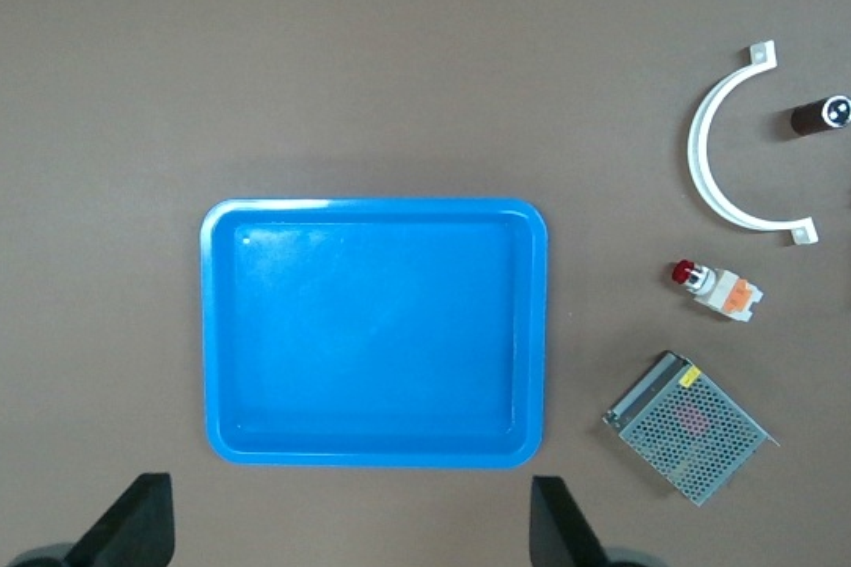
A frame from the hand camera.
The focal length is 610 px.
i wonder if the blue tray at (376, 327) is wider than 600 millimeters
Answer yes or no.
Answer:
No.
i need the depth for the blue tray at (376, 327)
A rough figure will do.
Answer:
Close to 62 centimeters.
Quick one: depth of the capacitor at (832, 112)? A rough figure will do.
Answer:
About 55 centimeters.
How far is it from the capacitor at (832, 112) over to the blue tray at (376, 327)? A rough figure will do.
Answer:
Close to 47 centimeters.
